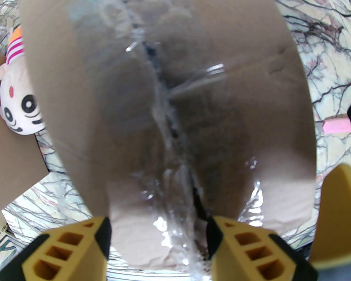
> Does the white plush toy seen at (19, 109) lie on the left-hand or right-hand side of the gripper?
left
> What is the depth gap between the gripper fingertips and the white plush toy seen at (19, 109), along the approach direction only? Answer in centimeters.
10.4 cm
